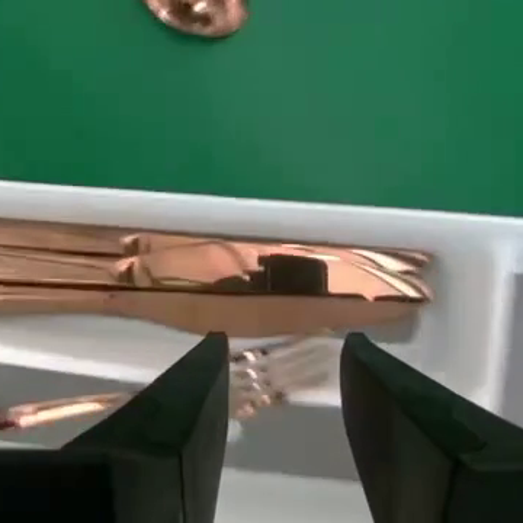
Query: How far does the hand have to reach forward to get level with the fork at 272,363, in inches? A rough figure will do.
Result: approximately 2 in
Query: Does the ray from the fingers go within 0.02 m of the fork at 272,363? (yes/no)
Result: no
